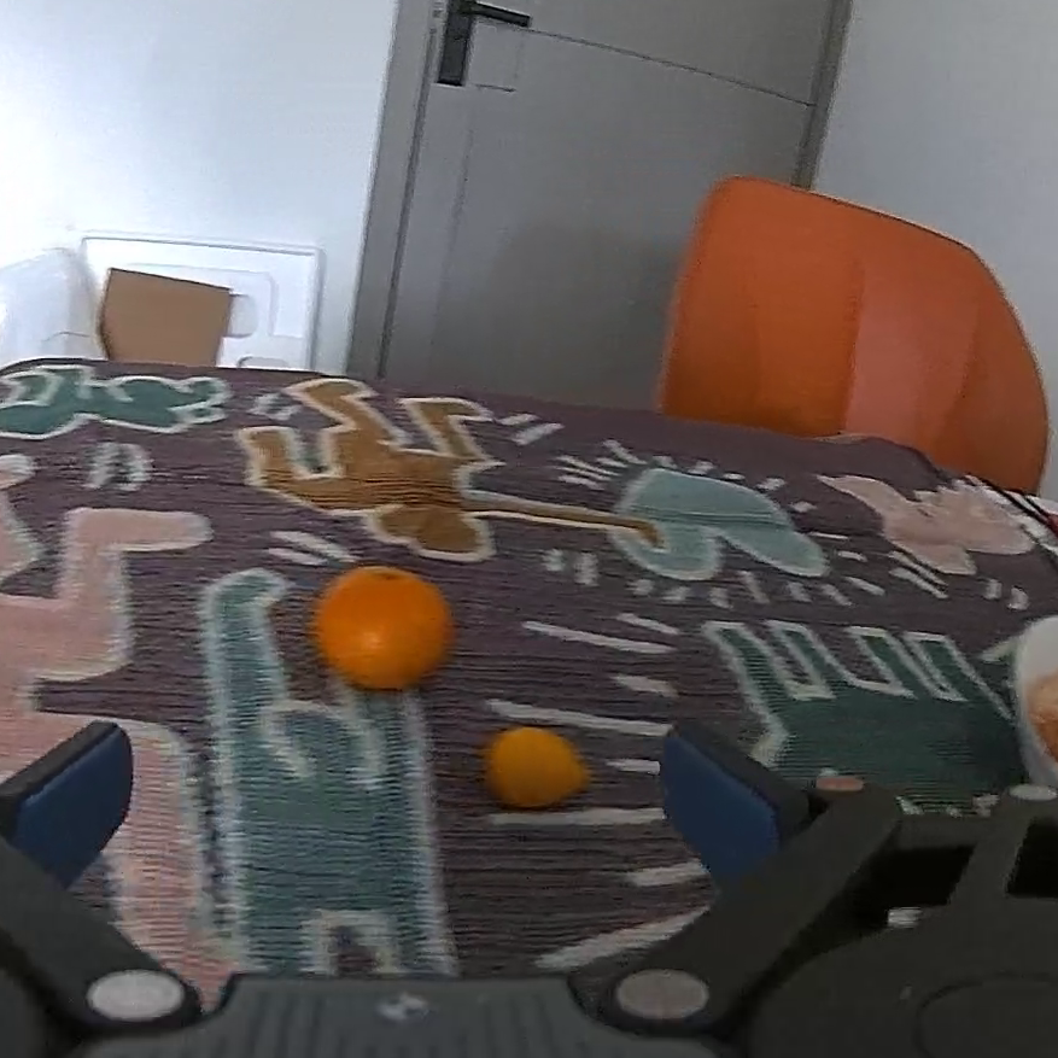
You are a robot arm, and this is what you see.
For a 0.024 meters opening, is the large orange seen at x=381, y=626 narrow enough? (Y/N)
N
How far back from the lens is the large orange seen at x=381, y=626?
27.6 centimeters
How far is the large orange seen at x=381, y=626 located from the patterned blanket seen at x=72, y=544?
13.4 centimeters
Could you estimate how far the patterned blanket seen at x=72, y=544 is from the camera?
33.0 centimeters
